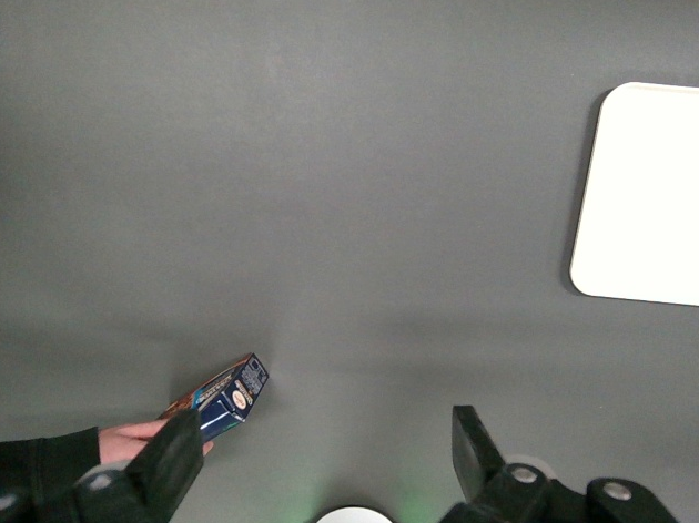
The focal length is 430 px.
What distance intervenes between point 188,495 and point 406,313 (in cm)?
42.3

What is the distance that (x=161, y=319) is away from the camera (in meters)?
0.56

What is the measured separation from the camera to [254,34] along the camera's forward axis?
454 mm

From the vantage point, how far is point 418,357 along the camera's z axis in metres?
0.58

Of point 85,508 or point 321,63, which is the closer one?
point 85,508

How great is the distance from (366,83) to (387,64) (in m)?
0.03

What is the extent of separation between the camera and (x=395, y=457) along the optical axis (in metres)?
0.62

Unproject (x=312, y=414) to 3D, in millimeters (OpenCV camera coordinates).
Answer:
(-51, 214, 593)

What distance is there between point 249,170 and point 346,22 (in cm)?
19.0

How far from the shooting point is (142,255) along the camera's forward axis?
0.53 metres

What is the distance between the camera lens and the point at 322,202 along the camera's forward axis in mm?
513

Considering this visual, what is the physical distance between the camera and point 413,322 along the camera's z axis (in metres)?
0.56

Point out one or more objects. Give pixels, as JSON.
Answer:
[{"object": "box", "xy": [224, 397]}]

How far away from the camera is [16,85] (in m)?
0.46

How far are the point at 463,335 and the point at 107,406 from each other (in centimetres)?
49.3

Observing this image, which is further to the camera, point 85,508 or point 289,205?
point 289,205

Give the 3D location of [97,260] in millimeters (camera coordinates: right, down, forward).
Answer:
(-309, 0, 528)
